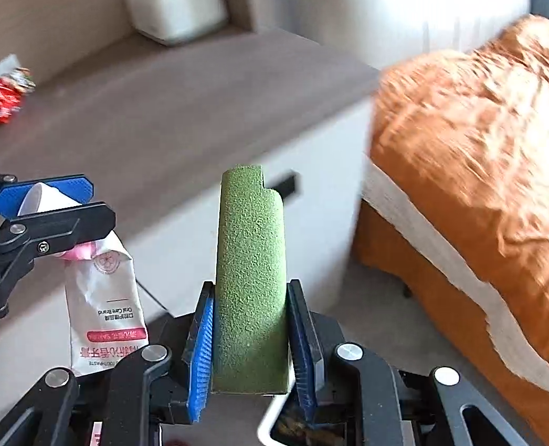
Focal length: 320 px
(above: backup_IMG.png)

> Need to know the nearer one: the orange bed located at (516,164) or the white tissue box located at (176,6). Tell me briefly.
It looks like the white tissue box is nearer.
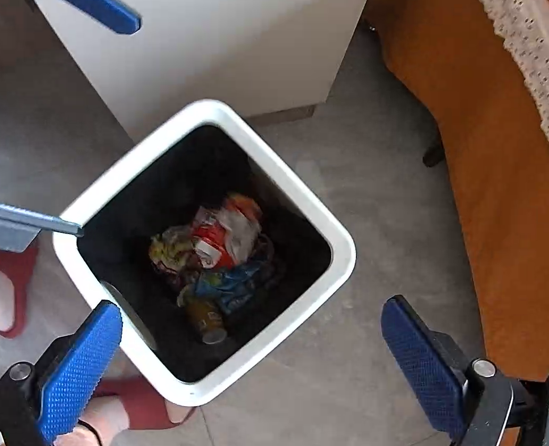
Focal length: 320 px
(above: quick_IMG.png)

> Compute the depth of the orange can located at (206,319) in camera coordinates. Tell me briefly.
43.3 cm.
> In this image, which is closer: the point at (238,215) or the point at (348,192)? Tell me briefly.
The point at (238,215) is nearer the lens.
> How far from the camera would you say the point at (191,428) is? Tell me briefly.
Estimated at 47.7 cm.
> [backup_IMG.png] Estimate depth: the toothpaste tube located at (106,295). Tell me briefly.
13.5 cm from the camera.
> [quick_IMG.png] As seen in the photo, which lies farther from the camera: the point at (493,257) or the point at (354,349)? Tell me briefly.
The point at (354,349), I'd say.
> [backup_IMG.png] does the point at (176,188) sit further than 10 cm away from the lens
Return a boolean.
true
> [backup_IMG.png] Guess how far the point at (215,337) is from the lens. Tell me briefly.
Around 9.9 cm.
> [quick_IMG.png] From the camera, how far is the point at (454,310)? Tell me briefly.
56.1 cm.
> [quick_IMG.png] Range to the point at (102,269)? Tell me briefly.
I'd say 29.2 cm.
